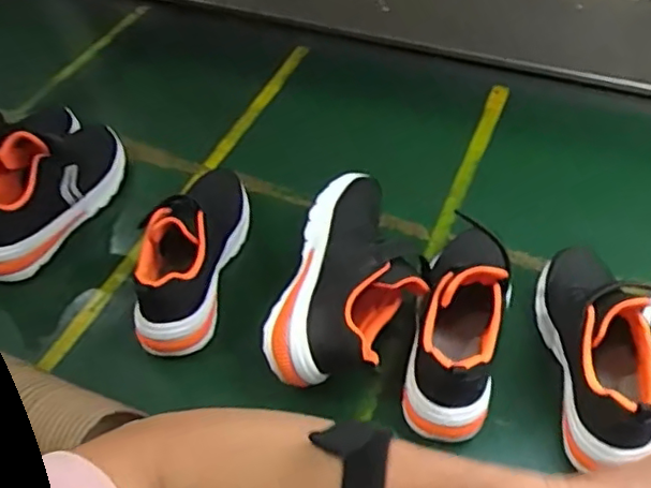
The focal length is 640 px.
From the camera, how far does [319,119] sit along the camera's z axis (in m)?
1.028

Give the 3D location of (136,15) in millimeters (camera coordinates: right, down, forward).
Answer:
(-332, -402, 1162)

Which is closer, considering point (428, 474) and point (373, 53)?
point (428, 474)

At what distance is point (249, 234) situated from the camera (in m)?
0.814

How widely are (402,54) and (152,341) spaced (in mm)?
630

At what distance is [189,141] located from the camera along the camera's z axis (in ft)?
3.501

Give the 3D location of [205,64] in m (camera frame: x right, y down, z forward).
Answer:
(-0.205, -0.306, 1.120)

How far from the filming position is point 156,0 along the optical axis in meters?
1.191

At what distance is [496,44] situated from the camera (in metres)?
1.136

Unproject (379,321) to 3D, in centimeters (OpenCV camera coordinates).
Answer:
(5.5, 7.9, 65.0)

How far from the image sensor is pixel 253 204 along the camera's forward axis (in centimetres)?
83.9

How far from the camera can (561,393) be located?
2.076 feet

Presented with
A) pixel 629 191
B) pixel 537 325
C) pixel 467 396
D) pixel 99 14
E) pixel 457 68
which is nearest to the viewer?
pixel 467 396

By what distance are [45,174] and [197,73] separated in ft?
1.336

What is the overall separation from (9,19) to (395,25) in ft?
2.375

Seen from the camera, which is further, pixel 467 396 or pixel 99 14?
pixel 99 14

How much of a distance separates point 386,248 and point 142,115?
2.013ft

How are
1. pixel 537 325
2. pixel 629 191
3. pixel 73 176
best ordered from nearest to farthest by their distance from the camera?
pixel 537 325 < pixel 73 176 < pixel 629 191

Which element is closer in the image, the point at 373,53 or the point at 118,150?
the point at 118,150

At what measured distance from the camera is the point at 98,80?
1.094m

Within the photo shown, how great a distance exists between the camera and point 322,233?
27.45 inches

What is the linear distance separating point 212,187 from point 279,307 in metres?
0.242

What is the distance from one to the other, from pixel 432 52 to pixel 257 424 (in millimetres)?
842
